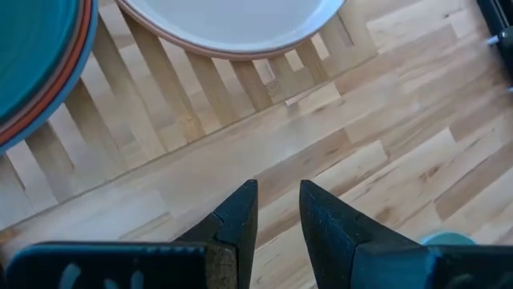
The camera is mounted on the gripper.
- Suppose the robot wants the teal plate at x=38, y=21 to leave its view as fast as possible. Should it rotate the camera left or right?
= right
- To centre the terracotta red plate at x=17, y=124 in the next shot, should the wrist yaw right or left?
= left
- If this photo were placed immediately to the left of another photo, would the terracotta red plate at x=17, y=124 be closer to the join than to this photo's outer edge?
= no
